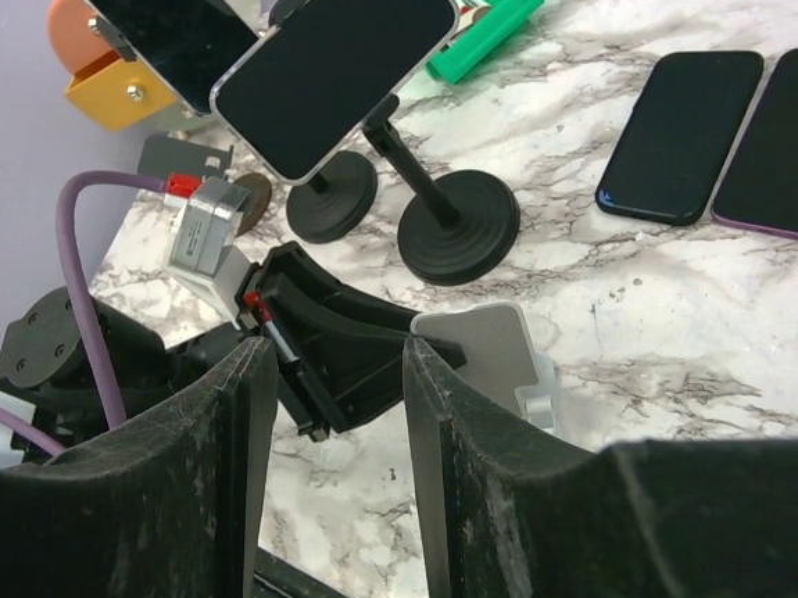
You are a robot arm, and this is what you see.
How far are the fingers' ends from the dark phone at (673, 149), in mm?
Around 371mm to the dark phone at (673, 149).
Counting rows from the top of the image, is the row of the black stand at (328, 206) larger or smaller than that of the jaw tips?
The row number is smaller for the black stand at (328, 206).
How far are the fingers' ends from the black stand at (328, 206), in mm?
Around 434mm to the black stand at (328, 206).
